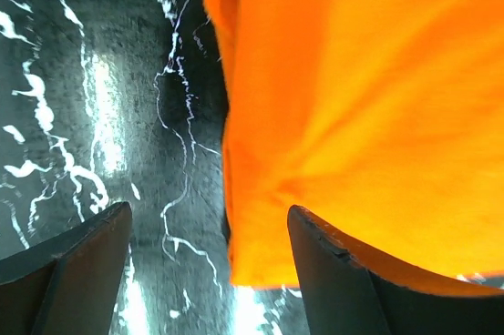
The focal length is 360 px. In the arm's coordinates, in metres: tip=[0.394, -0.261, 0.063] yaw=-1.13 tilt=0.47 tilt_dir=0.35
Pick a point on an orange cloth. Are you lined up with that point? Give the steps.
Orange cloth: pixel (363, 50)
Going straight down, the gripper lands at: (206, 167)
Gap right in the image ≈ 0.067 m
Gap up in the image ≈ 0.064 m
Image right, in the arm's axes = (cos(yaw), sin(yaw)) = (cos(-1.13), sin(-1.13)) = (0.427, -0.904)
Image up, in the arm's axes = (-sin(yaw), cos(yaw)) = (0.904, 0.427)
Move = gap right · image right + gap up · image up = 0.067 · (0.427, -0.904) + 0.064 · (0.904, 0.427) = (0.086, -0.033) m
New position = tip + move = (0.394, -0.261) + (0.086, -0.033) = (0.480, -0.294) m
Distance to move = √(0.086² + (-0.033)²) = 0.092 m
Lined up (within 0.02 m)? 0.092 ≥ 0.02, so no
